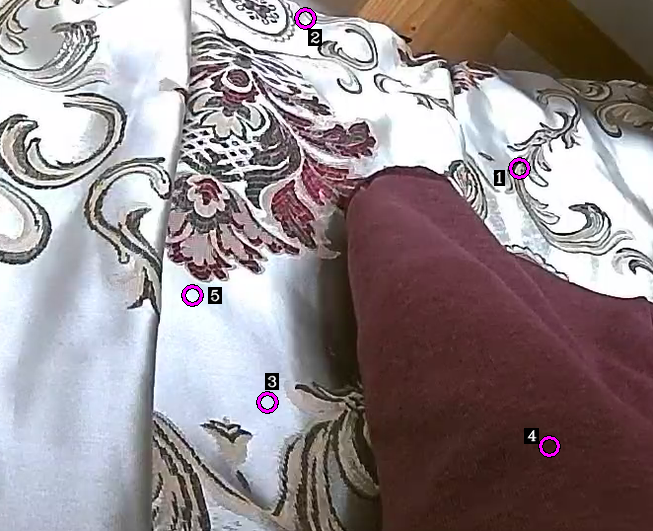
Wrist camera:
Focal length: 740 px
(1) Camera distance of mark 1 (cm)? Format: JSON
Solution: {"answer_cm": 46.0}
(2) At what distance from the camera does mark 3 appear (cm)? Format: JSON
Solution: {"answer_cm": 21.4}
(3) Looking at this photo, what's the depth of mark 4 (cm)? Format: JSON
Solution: {"answer_cm": 16.8}
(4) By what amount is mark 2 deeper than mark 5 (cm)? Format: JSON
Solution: {"answer_cm": 26.7}
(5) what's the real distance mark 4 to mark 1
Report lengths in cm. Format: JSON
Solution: {"answer_cm": 31.8}
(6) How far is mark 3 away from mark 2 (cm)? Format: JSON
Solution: {"answer_cm": 36.7}
